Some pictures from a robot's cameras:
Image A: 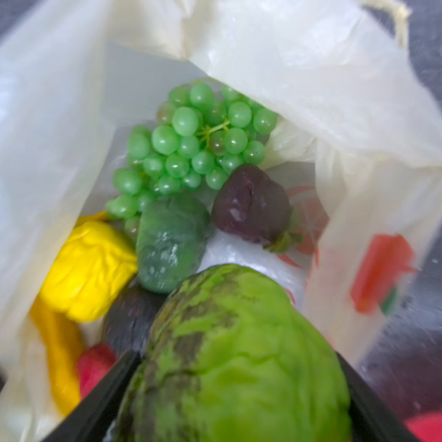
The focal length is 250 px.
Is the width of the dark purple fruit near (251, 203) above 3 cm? yes
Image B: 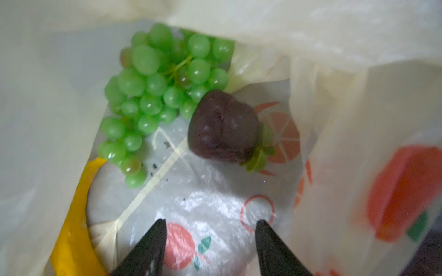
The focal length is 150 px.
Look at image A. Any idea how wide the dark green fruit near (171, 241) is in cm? Somewhere near 5.1 cm.
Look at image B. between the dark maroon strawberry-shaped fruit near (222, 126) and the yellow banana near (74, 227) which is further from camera The yellow banana sits farther back.
